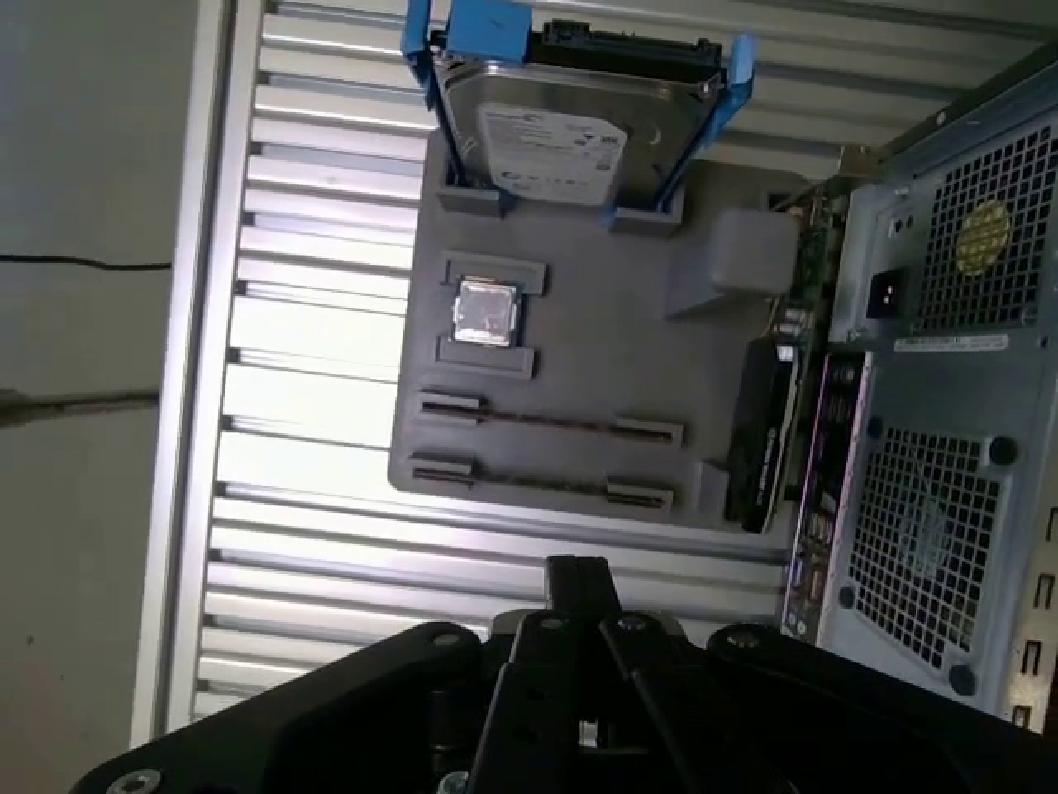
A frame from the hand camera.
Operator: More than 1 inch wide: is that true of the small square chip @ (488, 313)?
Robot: yes
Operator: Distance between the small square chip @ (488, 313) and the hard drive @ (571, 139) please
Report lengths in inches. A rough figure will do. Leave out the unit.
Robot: 4
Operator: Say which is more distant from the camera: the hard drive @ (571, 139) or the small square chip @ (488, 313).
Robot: small square chip
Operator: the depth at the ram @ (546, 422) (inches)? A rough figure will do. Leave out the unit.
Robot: 14
